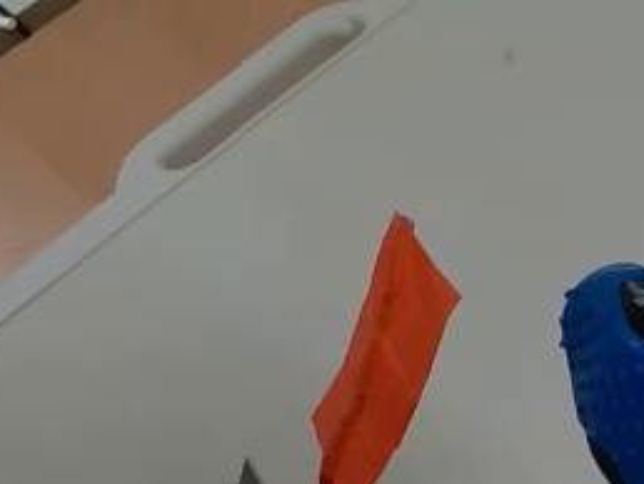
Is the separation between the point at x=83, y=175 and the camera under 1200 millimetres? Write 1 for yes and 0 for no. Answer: 1
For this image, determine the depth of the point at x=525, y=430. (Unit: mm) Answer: The point at x=525, y=430 sits 294 millimetres from the camera.
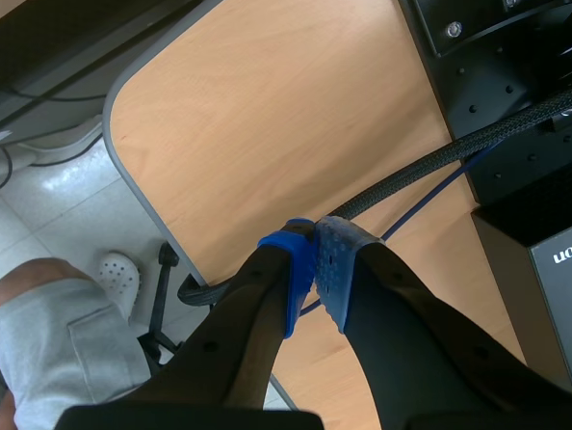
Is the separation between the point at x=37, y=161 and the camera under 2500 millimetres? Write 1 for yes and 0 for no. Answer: 1
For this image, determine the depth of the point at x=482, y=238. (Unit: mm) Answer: The point at x=482, y=238 sits 324 millimetres from the camera.
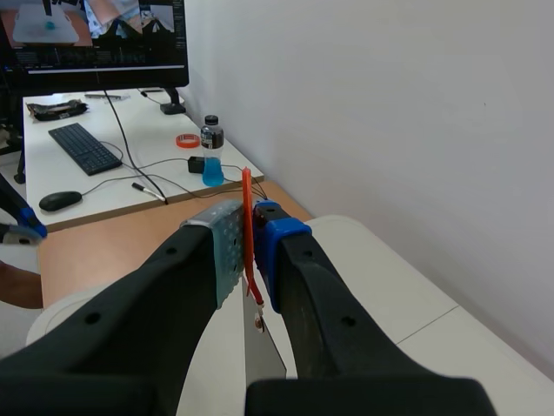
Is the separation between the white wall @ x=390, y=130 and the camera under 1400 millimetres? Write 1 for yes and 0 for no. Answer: 1
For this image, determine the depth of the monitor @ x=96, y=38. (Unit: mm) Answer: The monitor @ x=96, y=38 sits 1133 millimetres from the camera.
